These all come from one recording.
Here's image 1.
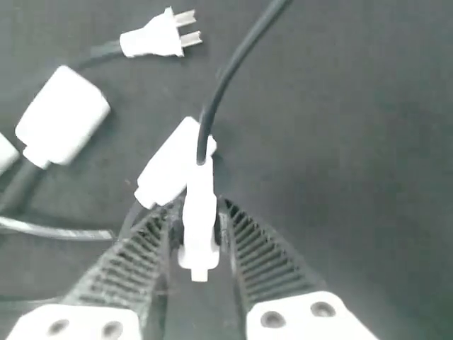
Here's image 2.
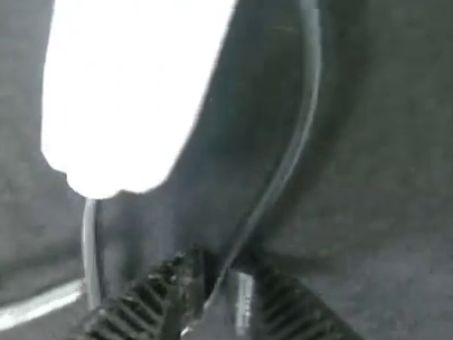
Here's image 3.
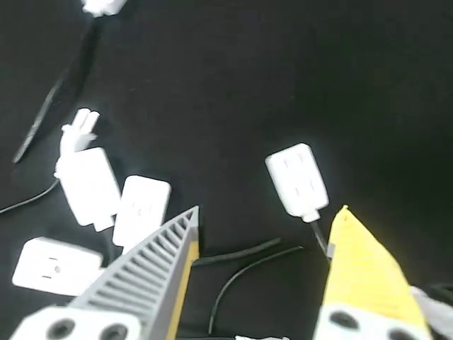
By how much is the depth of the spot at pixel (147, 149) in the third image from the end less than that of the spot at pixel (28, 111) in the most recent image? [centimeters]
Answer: 3.7 centimeters
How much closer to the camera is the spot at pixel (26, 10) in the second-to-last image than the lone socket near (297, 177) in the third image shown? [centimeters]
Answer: 14.7 centimeters
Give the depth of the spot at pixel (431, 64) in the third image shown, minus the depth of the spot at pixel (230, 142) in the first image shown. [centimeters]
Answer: 6.5 centimeters
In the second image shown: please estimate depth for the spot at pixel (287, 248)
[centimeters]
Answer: 11.4 centimeters
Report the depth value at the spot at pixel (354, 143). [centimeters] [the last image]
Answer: 26.2 centimeters
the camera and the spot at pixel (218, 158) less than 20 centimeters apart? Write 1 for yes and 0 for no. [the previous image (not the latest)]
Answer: 1
